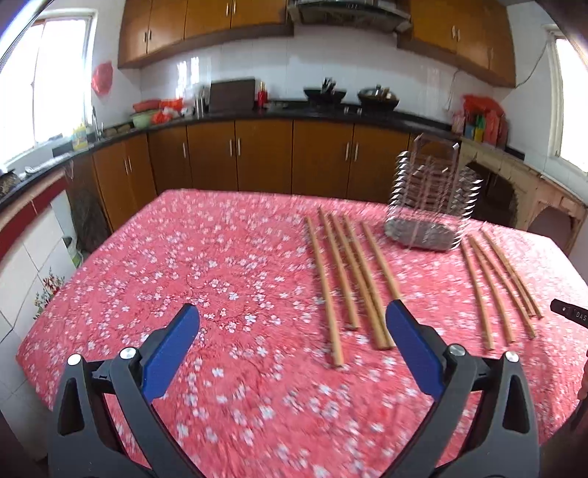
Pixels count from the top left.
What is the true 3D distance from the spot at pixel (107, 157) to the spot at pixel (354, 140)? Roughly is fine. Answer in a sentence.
The distance of the spot at pixel (107, 157) from the spot at pixel (354, 140) is about 162 cm.

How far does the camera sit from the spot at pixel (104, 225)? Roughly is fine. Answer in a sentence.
The distance between the lens and the spot at pixel (104, 225) is 114 cm.

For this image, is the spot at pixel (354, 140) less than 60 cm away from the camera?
No.

